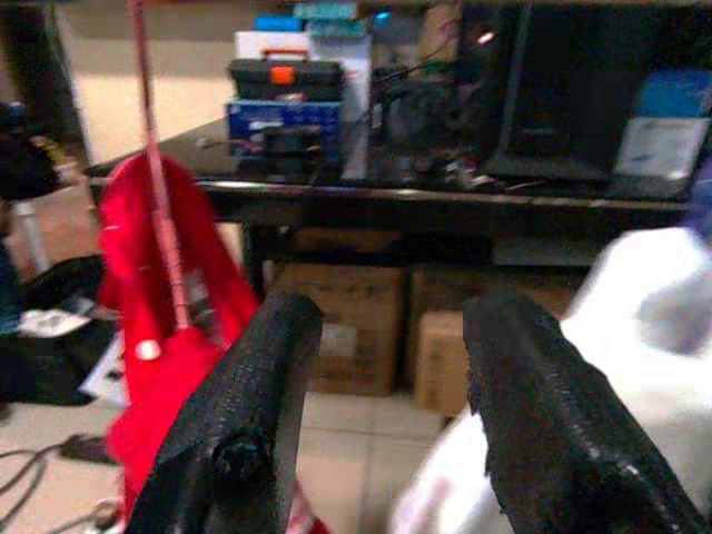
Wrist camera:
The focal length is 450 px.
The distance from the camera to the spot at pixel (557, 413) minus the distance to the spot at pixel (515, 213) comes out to -58.1 centimetres.
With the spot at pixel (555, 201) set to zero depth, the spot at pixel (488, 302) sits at -54.0 centimetres.
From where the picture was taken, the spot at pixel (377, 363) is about 112.7 centimetres away.
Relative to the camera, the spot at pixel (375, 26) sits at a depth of 107.4 centimetres.
